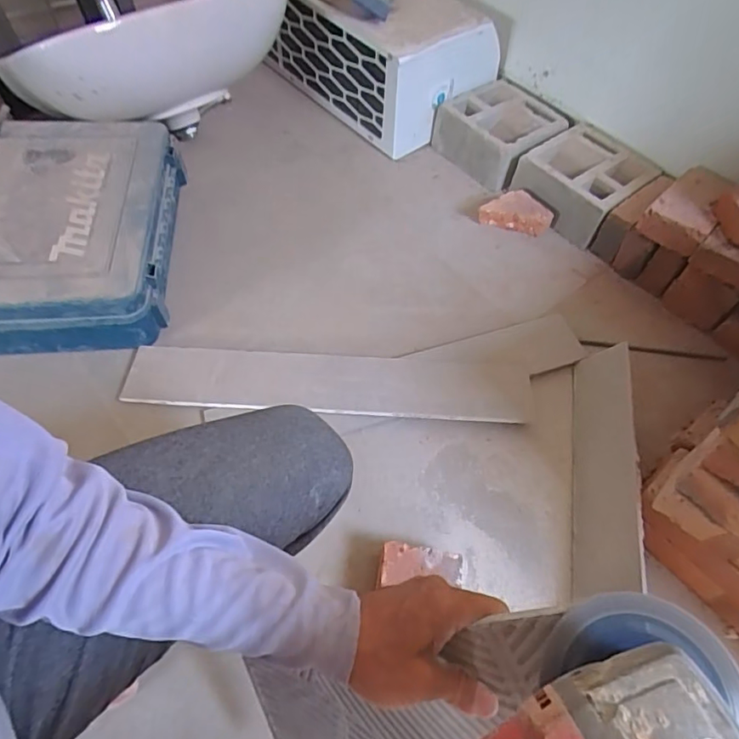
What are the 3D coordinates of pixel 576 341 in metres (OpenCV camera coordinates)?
(0.348, -0.047, 0.865)

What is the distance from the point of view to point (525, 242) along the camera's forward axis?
1.00 metres

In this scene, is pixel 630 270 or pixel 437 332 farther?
pixel 630 270

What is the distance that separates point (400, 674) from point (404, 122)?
3.425 ft

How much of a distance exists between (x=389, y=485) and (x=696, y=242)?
0.62m

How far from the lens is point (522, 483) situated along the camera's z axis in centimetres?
72.7

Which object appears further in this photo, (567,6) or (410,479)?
(567,6)

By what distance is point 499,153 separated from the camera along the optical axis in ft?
3.36

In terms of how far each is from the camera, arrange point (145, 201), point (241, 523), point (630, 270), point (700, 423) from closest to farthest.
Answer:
point (241, 523) < point (700, 423) < point (145, 201) < point (630, 270)

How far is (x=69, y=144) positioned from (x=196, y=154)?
0.26m

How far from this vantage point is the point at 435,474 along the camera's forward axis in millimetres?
728

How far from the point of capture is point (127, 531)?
0.34 meters

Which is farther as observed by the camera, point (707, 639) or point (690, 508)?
point (690, 508)

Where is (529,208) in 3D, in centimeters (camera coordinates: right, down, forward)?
(30.6, -30.8, 97.7)

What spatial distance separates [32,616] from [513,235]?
0.94 metres

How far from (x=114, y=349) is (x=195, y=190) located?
0.35 meters

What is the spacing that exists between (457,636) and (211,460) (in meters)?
0.23

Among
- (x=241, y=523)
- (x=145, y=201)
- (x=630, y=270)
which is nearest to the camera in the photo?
(x=241, y=523)

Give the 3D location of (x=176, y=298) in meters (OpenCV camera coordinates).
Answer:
(-0.327, -0.121, 0.881)

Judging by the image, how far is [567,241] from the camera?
100.1 cm

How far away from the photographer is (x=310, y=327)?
833 mm

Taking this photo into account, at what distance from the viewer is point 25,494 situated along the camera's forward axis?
1.016 feet

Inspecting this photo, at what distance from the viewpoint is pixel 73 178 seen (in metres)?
0.81
